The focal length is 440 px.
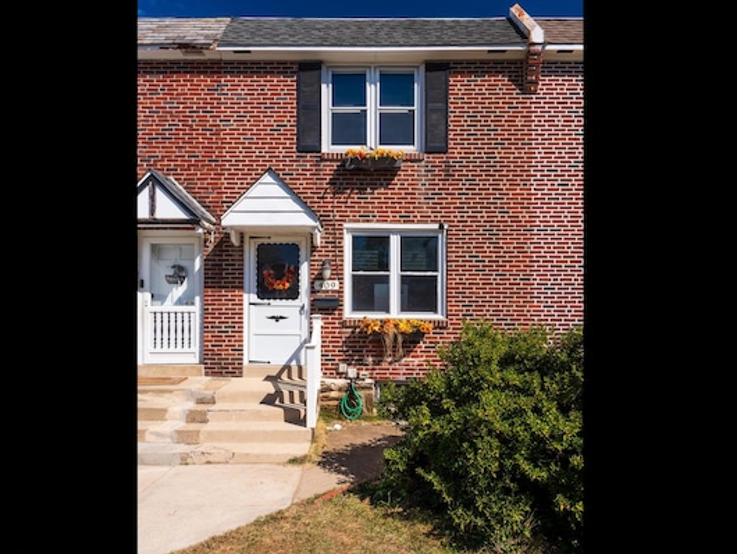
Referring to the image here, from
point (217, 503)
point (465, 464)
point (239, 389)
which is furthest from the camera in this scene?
point (239, 389)

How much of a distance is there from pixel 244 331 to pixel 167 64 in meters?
4.93

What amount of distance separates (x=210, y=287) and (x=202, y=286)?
15 centimetres

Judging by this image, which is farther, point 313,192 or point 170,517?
point 313,192

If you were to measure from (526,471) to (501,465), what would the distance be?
8.5 inches

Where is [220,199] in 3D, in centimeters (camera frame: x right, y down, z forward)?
(-262, -137, 765)

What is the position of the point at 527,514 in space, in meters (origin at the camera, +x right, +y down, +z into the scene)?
(1.29, 1.91, 3.65)

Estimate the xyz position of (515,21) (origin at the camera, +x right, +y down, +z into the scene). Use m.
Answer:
(2.79, -4.85, 8.19)

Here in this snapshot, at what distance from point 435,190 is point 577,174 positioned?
2.60 m

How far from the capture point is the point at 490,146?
7.75m

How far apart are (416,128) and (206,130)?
3745mm

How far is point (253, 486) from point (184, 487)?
74cm

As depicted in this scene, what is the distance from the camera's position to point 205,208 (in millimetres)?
7620

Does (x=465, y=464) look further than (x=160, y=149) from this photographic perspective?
No

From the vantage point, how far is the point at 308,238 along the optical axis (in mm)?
7668

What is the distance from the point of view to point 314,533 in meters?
3.73

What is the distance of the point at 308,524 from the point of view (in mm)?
3885

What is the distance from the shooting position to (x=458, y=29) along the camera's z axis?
322 inches

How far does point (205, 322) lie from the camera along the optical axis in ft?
24.9

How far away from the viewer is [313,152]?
7.65 m

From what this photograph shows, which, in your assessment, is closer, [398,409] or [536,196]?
[398,409]

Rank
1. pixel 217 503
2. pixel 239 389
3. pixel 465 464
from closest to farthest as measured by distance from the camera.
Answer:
pixel 465 464, pixel 217 503, pixel 239 389

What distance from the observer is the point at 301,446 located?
5.60 metres
